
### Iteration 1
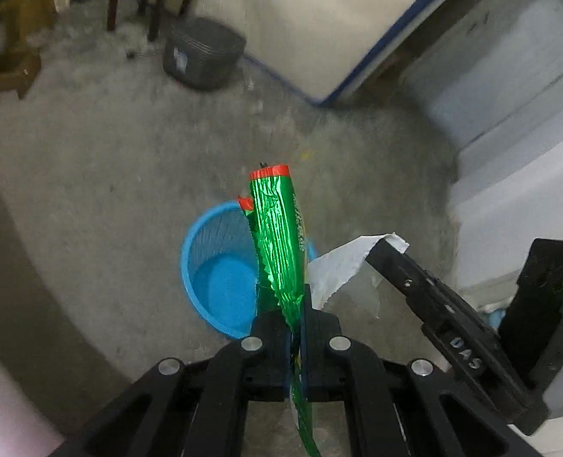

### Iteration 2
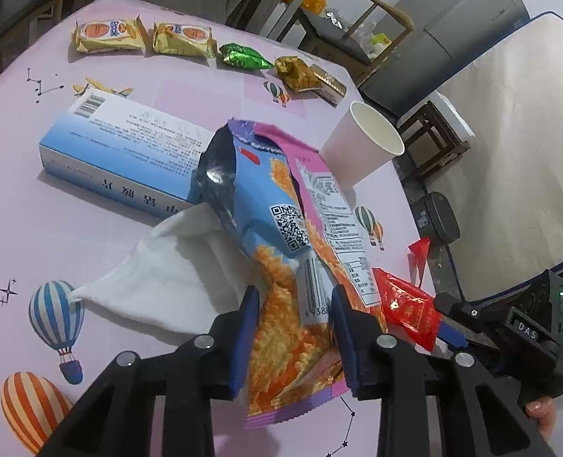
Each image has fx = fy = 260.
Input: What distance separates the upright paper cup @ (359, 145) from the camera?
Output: about 222 mm
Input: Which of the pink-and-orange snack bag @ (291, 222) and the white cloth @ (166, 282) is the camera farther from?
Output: the white cloth
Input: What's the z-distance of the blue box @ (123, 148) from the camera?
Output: about 146 mm
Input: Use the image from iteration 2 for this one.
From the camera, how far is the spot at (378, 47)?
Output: about 1427 mm
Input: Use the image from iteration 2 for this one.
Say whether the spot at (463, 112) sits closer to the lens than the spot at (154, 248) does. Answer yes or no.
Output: no
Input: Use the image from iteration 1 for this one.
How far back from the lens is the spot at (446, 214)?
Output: about 1306 mm
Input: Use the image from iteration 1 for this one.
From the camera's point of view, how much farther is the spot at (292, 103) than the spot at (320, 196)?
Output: about 145 mm
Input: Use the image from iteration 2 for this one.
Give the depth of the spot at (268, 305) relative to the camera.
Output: about 109 mm
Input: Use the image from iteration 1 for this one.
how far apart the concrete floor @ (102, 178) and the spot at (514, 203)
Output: about 1763 mm
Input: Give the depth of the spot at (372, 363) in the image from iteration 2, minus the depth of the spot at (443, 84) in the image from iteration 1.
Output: -1533 mm
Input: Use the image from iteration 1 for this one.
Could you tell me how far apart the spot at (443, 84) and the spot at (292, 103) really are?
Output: about 1519 mm
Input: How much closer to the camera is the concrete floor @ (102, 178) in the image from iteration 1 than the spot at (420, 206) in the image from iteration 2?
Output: 614 mm
